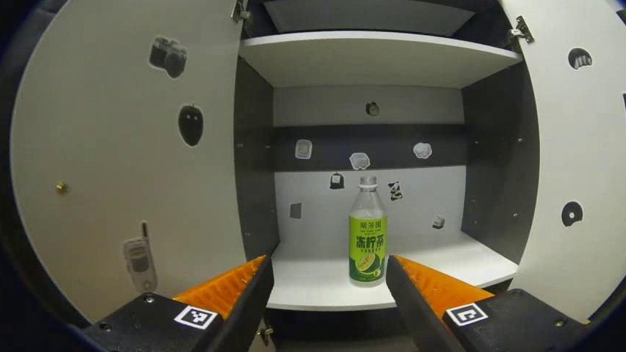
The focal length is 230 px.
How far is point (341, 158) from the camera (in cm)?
52.6
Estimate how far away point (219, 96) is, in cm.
23.9
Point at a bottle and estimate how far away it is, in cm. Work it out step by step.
Pixel: (366, 215)
Opposite edges: (349, 230), (386, 230)
Span in the image = 386 − 349 = 37 px
Actual span ≈ 5.3 cm
Depth = focal length × actual span ÷ span in the image = 230 × 5.3 ÷ 37 = 32.9 cm
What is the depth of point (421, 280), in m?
0.112
